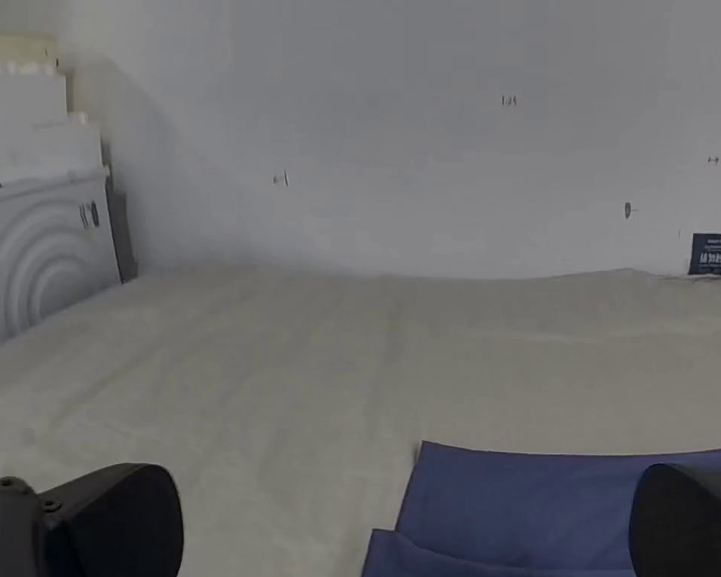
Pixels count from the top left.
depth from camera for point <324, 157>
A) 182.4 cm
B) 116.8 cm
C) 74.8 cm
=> B) 116.8 cm
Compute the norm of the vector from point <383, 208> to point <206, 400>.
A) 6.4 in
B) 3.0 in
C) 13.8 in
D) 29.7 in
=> D) 29.7 in
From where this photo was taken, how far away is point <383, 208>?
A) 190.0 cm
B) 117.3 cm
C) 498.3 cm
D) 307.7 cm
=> B) 117.3 cm
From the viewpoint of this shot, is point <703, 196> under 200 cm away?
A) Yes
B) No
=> A) Yes
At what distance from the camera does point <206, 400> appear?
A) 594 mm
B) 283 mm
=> A) 594 mm
